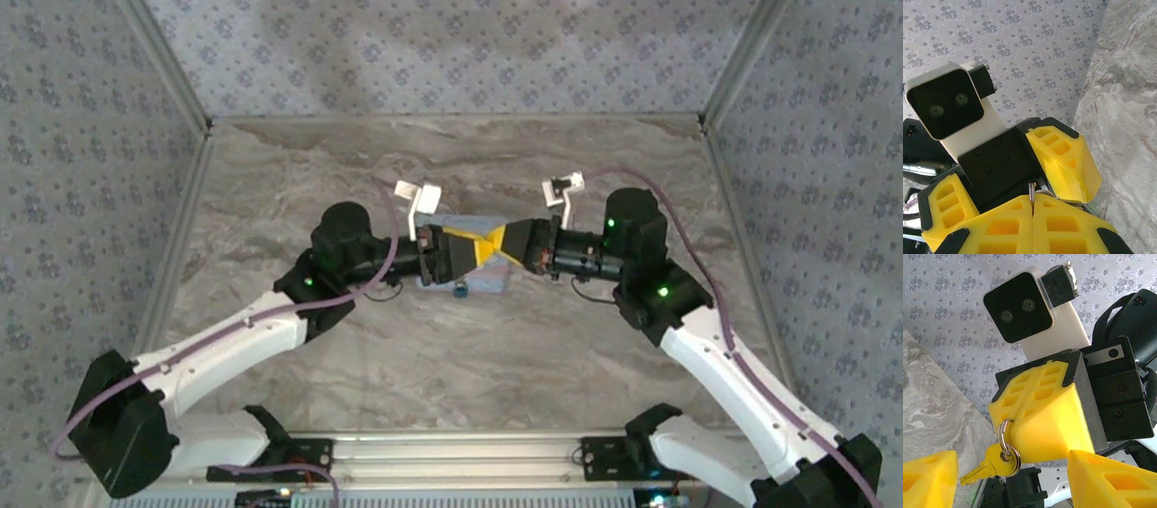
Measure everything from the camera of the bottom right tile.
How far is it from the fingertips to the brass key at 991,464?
Around 10 millimeters to the brass key at 991,464.
